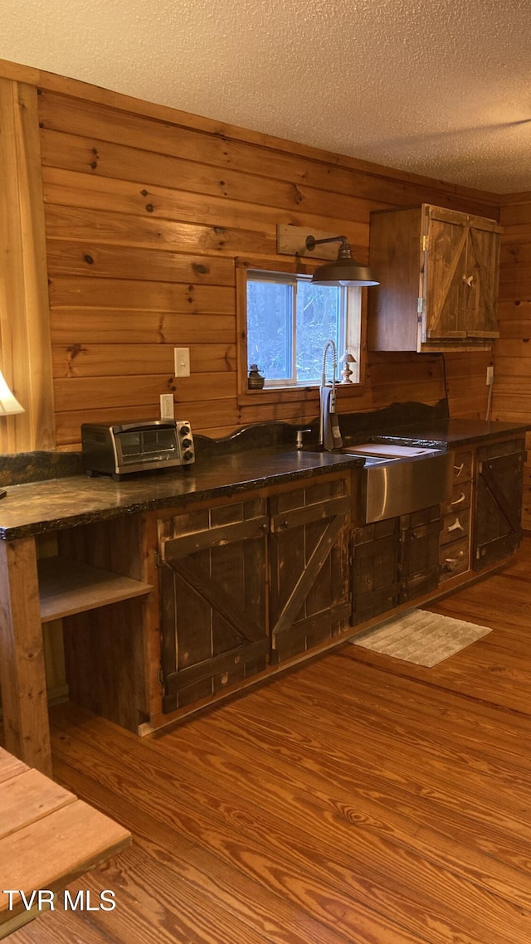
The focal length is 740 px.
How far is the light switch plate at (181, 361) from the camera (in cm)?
316.2
